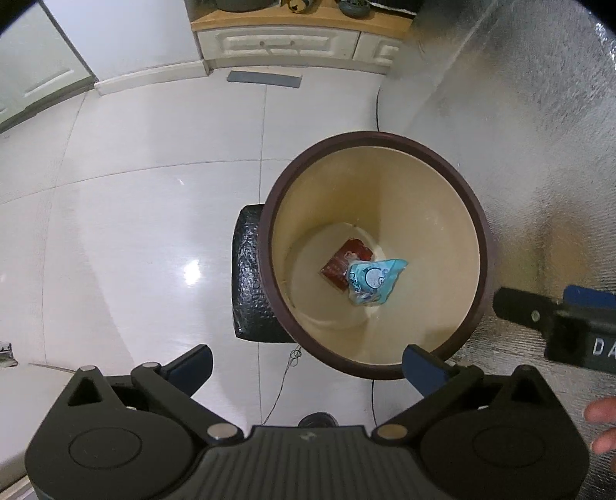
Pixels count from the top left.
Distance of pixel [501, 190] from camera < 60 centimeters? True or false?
true

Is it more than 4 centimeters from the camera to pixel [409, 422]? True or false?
true

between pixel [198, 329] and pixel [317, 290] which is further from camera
pixel [198, 329]

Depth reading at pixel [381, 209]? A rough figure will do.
42 centimeters

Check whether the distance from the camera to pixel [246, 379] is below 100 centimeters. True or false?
true

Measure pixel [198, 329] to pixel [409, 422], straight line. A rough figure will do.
73 centimeters

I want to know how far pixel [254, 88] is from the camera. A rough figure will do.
77 centimeters

